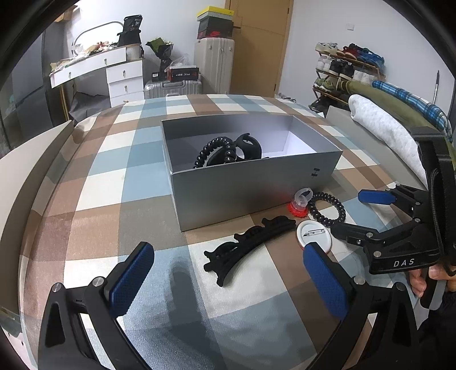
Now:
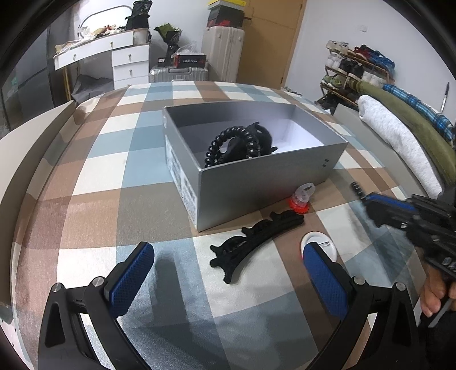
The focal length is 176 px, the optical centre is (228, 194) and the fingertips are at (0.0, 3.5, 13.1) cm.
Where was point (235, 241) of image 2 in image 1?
[227, 247]
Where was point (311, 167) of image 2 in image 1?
[302, 174]
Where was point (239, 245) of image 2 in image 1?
[231, 250]
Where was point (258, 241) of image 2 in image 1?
[250, 246]
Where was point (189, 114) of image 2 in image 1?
[180, 127]
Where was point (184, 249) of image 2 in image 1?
[181, 256]
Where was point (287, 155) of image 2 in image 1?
[272, 161]
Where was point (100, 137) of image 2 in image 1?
[99, 155]
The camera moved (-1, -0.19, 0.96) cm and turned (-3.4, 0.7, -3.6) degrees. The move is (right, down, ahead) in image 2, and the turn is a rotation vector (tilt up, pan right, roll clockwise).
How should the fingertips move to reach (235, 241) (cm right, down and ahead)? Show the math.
Same point in image 1: (227, 247)
Lens distortion: small
Corrected for the turn = (227, 247) rotated by (3.4, -0.7, 3.6) degrees = (222, 236)
Parallax in x = 222 - 235 = -13 px
Pixels from centre = 222 - 228 = -6 px
Depth = (focal length × move right - pixels from centre × move ahead) / parallax = (176 × (-1) - (-6) × 0.96) / (-13) = (-176 - (-5.76)) / (-13) = -170.24 / (-13) = 13.1 cm
Right of the camera = (x - centre x) × depth / focal length = (235 - 228) × 13.1 / 176 = 0.5 cm
Down from the camera = (y - centre y) × depth / focal length = (241 - 194) × 13.1 / 176 = 3.5 cm
From the fingertips = (right, down, depth) - fingertips = (0.5, 3.5, 13.1) - (0.0, 3.5, 13.1) = (0.5, 0.0, 0.0) cm
Between the fingers? yes
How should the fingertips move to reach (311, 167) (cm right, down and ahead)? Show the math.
Same point in image 1: (302, 174)
Lens distortion: too large to triangulate
Depth by eye ≈ 15.3 cm
Right of the camera ≈ 7.9 cm
Down from the camera ≈ -2.6 cm
From the fingertips = (right, down, depth) - fingertips = (7.9, -2.6, 15.3) - (0.0, 3.5, 13.1) = (7.9, -6.1, 2.2) cm
Between the fingers? no
